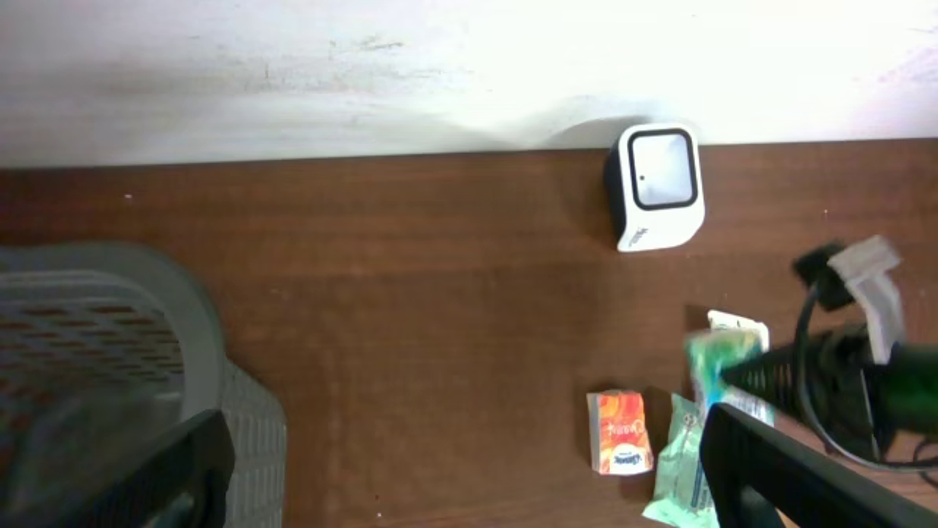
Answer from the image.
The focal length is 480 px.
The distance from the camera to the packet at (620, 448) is 0.458 m.
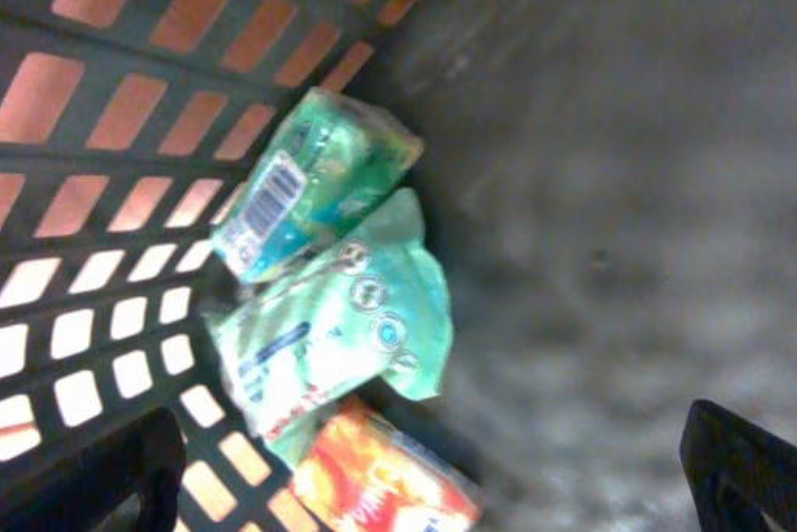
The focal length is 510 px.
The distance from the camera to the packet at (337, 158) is 0.173 m.
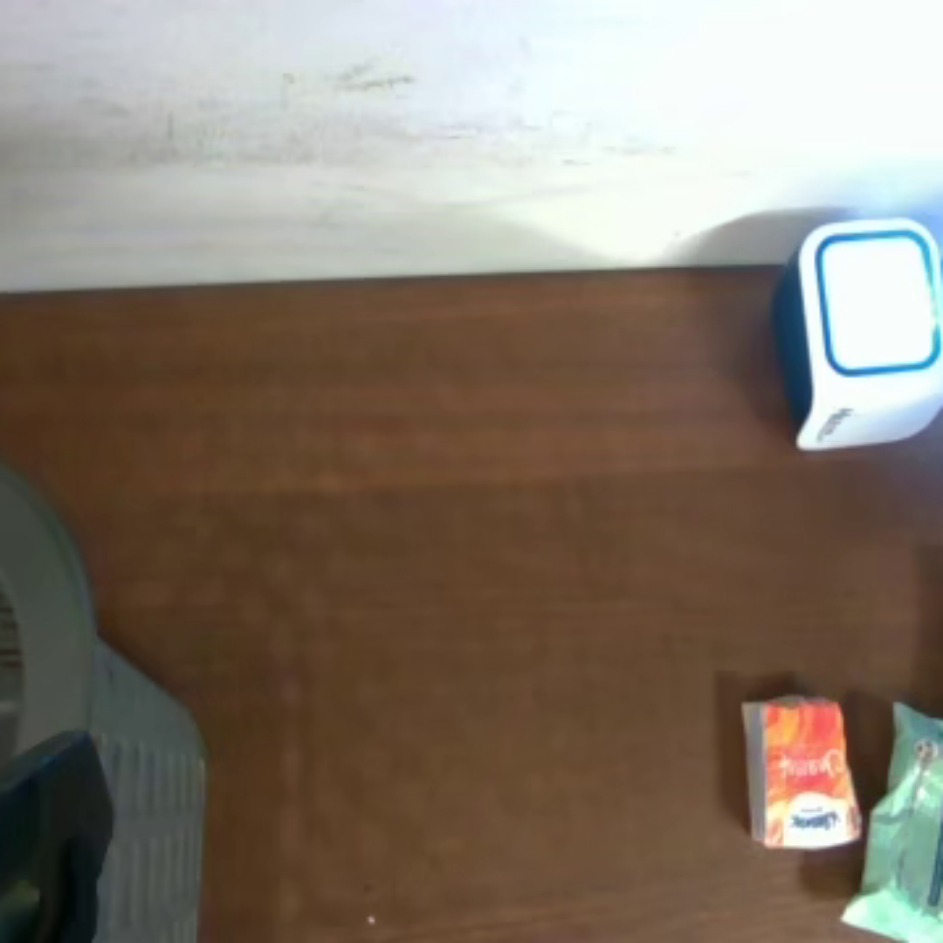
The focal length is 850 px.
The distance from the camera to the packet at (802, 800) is 0.459 m.
